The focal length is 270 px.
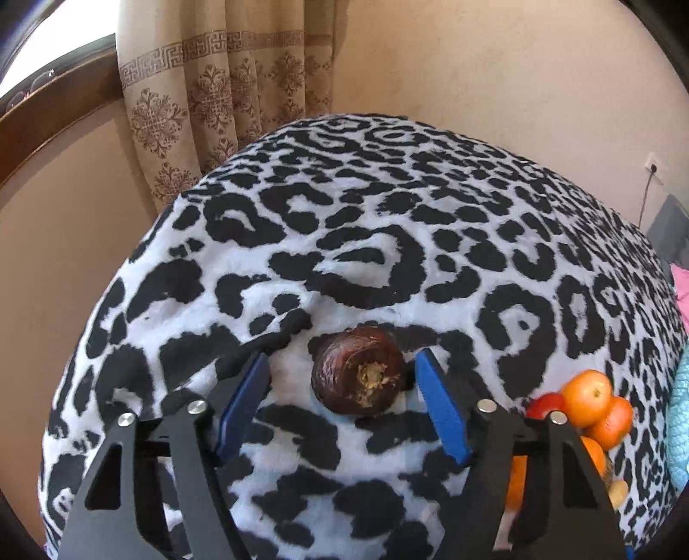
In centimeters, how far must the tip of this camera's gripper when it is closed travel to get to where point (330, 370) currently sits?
2.6

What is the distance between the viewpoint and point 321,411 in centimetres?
11.5

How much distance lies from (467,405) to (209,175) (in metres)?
0.260

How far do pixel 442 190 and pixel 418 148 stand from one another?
0.306 ft

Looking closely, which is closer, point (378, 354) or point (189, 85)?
point (378, 354)

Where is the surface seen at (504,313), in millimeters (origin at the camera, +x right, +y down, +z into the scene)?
(106, 19, 149)

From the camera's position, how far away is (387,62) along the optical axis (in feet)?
2.434

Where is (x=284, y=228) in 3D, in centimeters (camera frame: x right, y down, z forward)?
(-3.8, -3.7, 17.3)

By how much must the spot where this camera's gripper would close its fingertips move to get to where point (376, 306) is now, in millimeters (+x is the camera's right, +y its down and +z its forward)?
(20, -22, 18)

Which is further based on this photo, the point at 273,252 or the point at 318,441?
the point at 273,252

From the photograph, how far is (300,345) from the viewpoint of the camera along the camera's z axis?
13.1cm

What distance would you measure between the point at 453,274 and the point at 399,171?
0.131 meters

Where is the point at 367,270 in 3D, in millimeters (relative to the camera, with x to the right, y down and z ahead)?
(16, -8, 156)

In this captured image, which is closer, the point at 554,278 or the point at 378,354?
the point at 378,354

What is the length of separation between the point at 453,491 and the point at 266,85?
34.63 inches

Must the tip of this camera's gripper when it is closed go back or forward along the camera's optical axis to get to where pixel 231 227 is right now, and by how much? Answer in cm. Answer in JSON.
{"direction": "forward", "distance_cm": 3.6}

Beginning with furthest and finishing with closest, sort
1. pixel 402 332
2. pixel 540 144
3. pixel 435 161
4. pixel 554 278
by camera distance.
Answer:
pixel 540 144 → pixel 435 161 → pixel 554 278 → pixel 402 332

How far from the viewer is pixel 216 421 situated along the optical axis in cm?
6.6

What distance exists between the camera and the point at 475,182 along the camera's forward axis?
0.789ft

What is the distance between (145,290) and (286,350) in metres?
0.097

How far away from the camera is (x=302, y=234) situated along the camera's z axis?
0.171 meters

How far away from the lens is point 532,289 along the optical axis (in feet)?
0.522

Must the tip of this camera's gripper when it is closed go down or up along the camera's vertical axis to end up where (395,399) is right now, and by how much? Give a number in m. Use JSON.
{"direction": "down", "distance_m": 0.022}

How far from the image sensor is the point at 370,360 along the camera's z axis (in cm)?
10.7

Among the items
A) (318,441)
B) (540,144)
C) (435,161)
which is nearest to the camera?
(318,441)

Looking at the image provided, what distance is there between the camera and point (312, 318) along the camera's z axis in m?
0.135

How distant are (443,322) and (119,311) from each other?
199mm
